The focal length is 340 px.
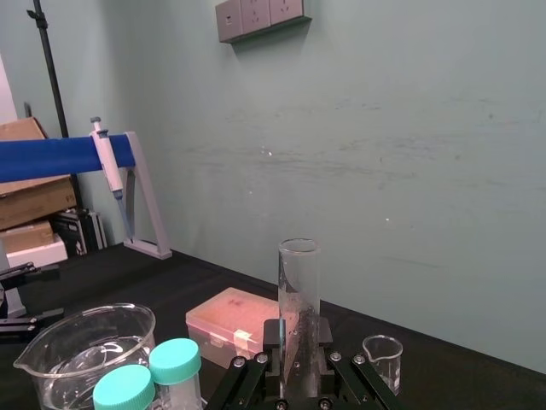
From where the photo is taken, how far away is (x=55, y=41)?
1557 mm

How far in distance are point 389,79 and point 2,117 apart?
258.0cm

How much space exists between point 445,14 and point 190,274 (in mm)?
652

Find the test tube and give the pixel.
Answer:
(298, 289)

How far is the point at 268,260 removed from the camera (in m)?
1.00

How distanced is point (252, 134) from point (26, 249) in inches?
51.73

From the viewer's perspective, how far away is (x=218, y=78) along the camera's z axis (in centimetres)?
94.6

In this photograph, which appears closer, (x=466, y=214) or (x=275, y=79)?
(x=466, y=214)

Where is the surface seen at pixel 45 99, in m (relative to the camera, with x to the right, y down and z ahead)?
(-1.288, -0.619, 1.857)

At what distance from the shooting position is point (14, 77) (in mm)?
2087

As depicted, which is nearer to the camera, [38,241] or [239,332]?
[239,332]

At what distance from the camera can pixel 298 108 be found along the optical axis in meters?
0.80

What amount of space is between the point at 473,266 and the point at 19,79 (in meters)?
2.58

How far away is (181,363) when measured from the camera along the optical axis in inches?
8.81

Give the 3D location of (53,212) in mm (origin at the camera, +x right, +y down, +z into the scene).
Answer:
(-1130, 10, 1687)

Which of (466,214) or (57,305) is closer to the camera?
(57,305)

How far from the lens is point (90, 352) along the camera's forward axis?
291 millimetres

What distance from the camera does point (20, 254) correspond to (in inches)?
58.78
